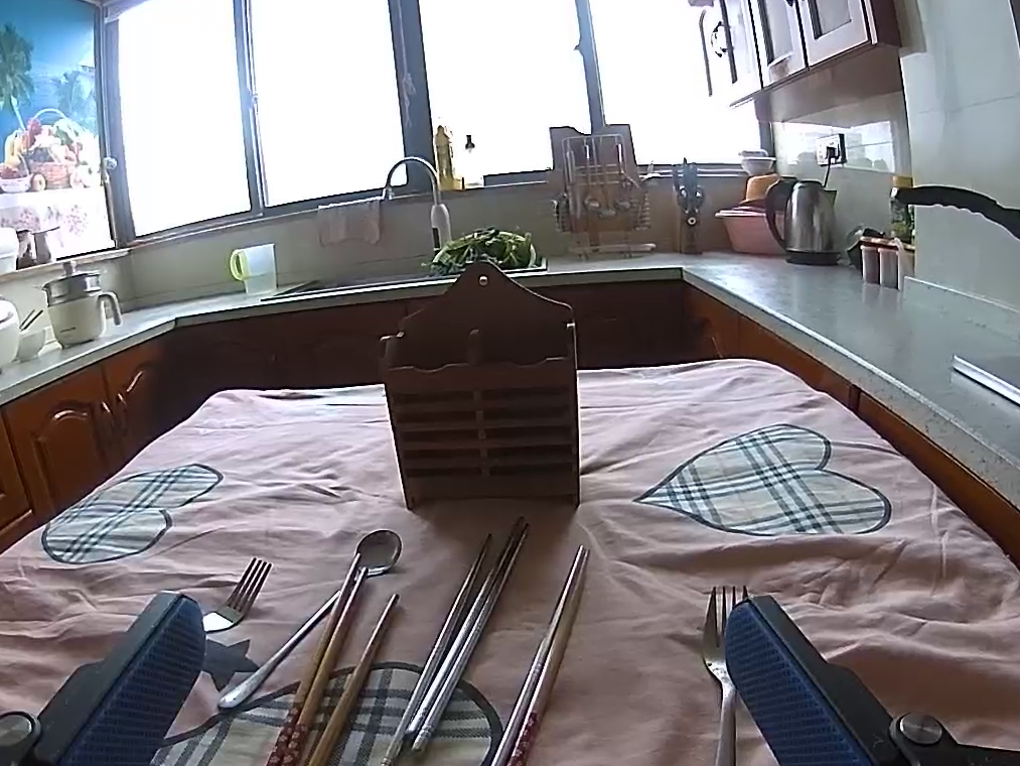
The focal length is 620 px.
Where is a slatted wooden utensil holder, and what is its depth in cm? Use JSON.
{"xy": [480, 373], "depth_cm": 45.2}
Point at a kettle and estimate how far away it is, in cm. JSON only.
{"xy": [805, 200], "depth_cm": 135.7}
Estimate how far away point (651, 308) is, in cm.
148.5
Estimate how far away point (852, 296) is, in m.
0.924
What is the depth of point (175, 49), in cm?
208.6
